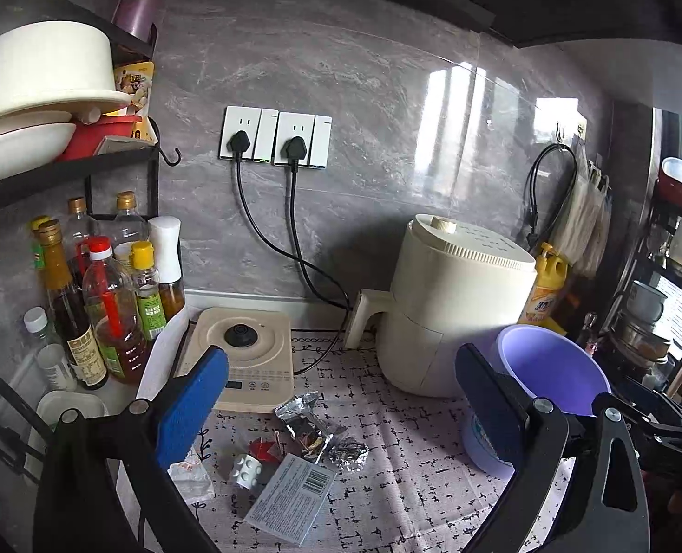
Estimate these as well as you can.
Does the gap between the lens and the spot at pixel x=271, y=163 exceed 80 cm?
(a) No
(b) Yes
a
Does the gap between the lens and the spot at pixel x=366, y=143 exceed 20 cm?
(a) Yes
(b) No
a
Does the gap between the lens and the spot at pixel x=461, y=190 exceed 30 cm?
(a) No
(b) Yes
b
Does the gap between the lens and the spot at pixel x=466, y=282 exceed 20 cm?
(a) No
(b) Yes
b
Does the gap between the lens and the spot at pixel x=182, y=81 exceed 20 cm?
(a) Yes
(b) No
a
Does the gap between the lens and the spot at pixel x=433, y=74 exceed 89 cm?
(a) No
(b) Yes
a
